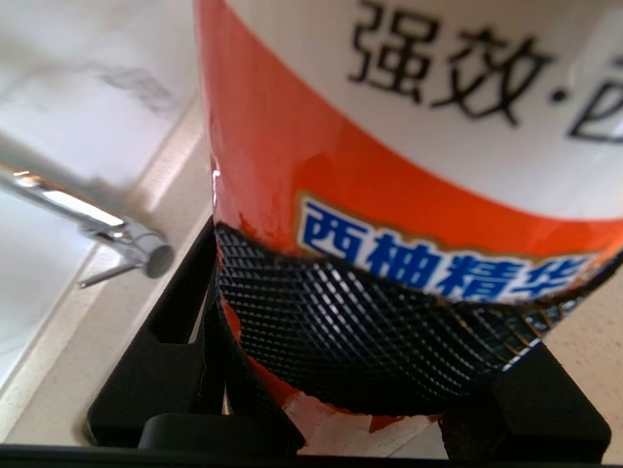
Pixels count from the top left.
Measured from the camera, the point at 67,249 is 0.531 meters away.
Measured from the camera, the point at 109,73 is 0.486 meters away.
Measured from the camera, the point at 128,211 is 0.570 meters away.
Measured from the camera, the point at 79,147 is 0.488 meters away.
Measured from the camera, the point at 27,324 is 0.523 meters away.
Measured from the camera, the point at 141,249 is 0.482 meters away.
